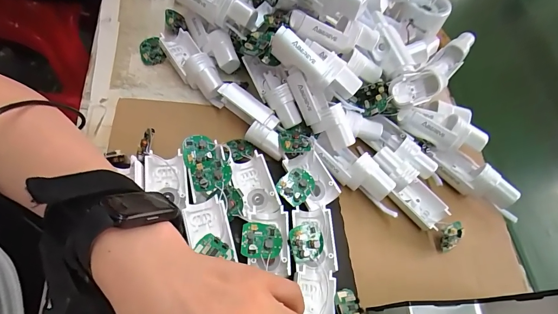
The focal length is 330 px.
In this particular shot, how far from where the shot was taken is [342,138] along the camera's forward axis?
323 mm

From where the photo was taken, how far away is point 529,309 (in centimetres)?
19.8

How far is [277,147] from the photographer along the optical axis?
0.331m

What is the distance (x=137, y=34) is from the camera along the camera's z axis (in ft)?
1.282

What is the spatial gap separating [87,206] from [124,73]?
21.5 cm

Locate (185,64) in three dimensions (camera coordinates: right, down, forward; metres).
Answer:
(-0.099, -0.097, 0.349)

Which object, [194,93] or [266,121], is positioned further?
[194,93]

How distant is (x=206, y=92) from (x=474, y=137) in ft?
0.939

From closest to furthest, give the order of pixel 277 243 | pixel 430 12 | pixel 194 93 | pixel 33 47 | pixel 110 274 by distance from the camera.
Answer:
pixel 110 274 < pixel 277 243 < pixel 194 93 < pixel 430 12 < pixel 33 47

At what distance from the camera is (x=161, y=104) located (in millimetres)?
354

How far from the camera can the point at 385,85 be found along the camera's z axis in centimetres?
35.4

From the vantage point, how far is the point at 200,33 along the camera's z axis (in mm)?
372

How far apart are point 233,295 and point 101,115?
0.824 ft

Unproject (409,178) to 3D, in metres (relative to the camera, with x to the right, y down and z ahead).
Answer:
(0.126, 0.021, 0.320)

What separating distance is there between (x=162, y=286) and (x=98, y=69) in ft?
0.907

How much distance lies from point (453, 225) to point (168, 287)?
0.276 meters

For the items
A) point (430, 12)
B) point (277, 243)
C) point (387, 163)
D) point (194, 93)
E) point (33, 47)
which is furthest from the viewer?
point (33, 47)

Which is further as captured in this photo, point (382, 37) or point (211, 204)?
point (382, 37)

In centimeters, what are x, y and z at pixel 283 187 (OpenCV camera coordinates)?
(0.4, 2.8, 30.1)

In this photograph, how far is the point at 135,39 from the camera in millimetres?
388

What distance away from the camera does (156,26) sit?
0.394m

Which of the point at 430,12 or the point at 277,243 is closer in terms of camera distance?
the point at 277,243

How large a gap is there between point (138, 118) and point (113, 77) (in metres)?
0.058
